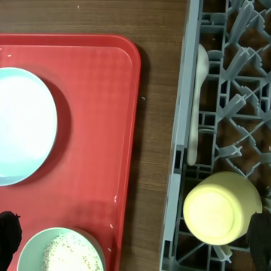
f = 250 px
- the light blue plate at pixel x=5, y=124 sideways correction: Left 206 mm
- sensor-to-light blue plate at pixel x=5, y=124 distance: 392 mm
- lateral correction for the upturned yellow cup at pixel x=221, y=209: Right
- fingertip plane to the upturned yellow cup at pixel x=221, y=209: 106 mm
